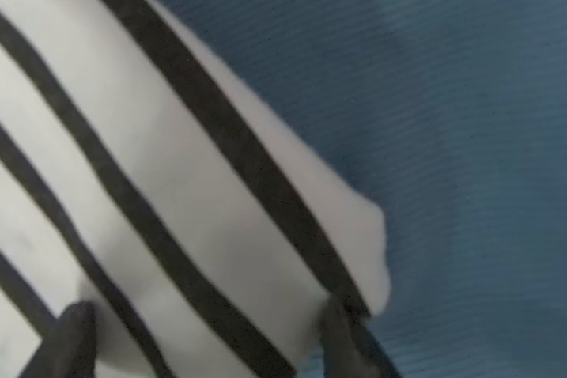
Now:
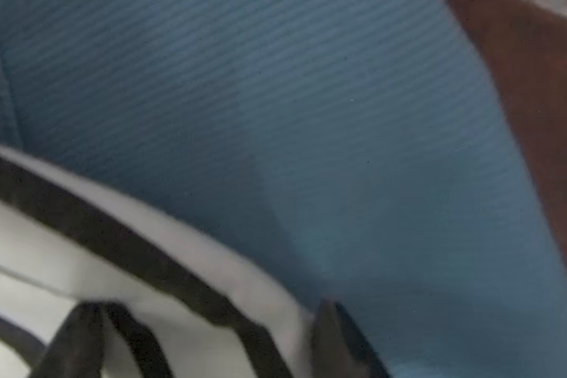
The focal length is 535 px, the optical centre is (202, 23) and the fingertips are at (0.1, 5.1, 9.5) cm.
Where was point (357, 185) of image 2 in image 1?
[417, 10]
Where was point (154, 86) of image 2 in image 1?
out of view
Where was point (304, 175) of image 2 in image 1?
[366, 0]
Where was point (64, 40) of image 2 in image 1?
out of view
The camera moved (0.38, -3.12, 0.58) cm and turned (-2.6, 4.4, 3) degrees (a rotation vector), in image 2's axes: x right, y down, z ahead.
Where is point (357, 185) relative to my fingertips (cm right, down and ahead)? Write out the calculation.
Same point in image 1: (417, 10)
Lens distortion: small
Without the rotation = (417, 10) rotated by (2.6, -4.4, -3) degrees = (370, -24)
Parallax in y = -24 - 185 = -209 px
Pixels from centre = -24 - 23 = -47 px
Depth = (focal length × move down - pixels from centre × move ahead) / parallax = (535 × (-3.12) - (-47) × 0.58) / (-209) = (-1669.2 - (-27.26)) / (-209) = -1641.94 / (-209) = 7.9 cm
Right of the camera ≈ 2.3 cm
Down from the camera ≈ 2.2 cm
From the fingertips = (right, down, depth) - fingertips = (2.3, 2.2, 7.9) - (0.1, 5.1, 9.5) = (2.2, -2.9, -1.6) cm
If I closed now, would that point be between the fingertips? no
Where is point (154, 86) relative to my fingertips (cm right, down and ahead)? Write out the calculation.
Same point in image 1: out of view, so can't triangulate
Depth ≈ 8.4 cm
Right of the camera = (x - centre x) × depth / focal length = (154 - 202) × 8.4 / 535 = -0.8 cm
Down from the camera = (y - centre y) × depth / focal length = (86 - 23) × 8.4 / 535 = 1.0 cm
From the fingertips = (right, down, depth) - fingertips = (-0.8, 1.0, 8.4) - (0.1, 5.1, 9.5) = (-0.9, -4.1, -1.1) cm
If I closed now, would that point be between the fingertips? no
